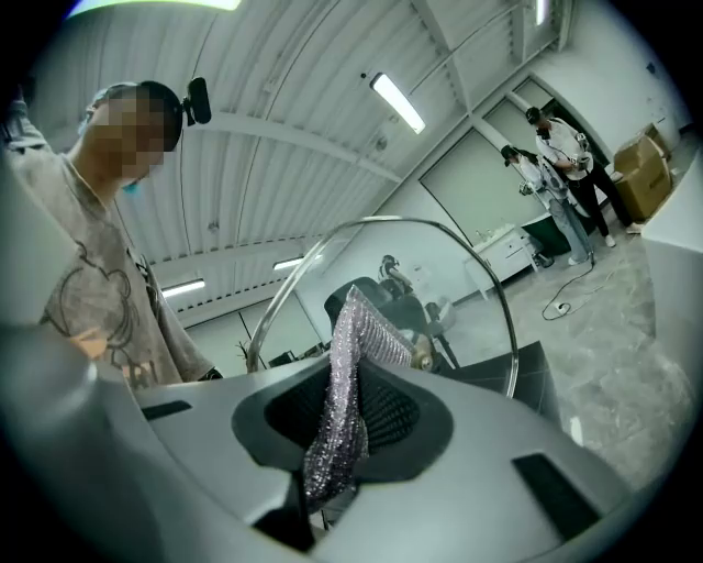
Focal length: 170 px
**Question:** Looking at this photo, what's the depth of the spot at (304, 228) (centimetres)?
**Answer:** ~312.8cm

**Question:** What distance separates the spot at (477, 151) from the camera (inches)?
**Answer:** ~85.0in

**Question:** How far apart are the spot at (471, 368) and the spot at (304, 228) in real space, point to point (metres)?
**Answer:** ~3.258m

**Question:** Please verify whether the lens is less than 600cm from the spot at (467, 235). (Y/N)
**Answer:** Y

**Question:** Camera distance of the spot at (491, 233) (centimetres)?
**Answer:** ~234.3cm

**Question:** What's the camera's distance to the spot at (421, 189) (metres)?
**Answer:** ~3.009m

